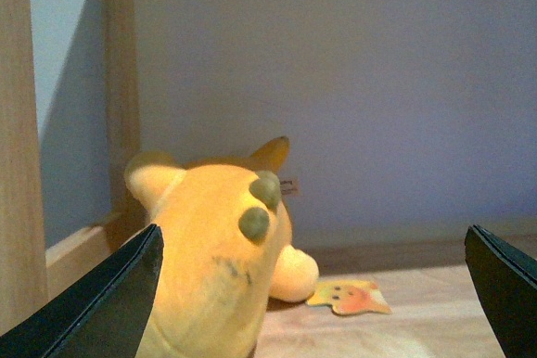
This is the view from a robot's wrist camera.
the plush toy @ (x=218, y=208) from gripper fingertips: 15.1 cm
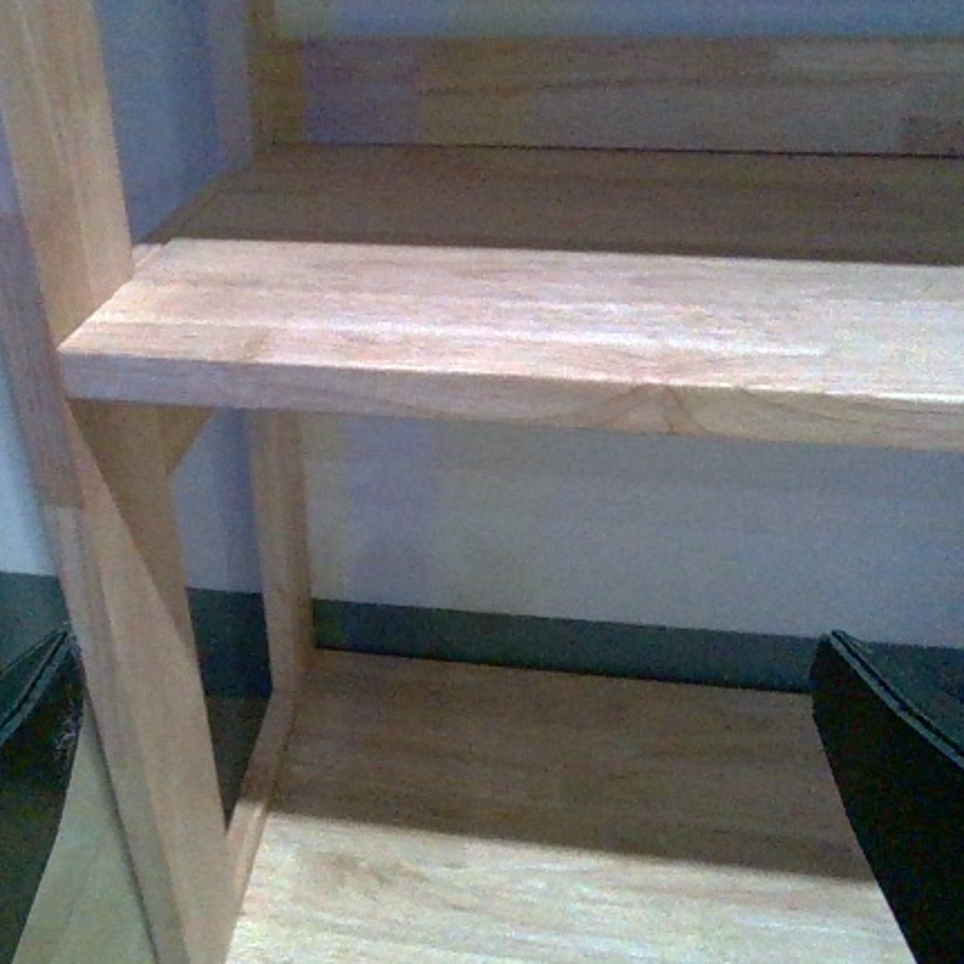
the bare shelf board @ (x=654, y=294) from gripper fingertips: 23.7 cm
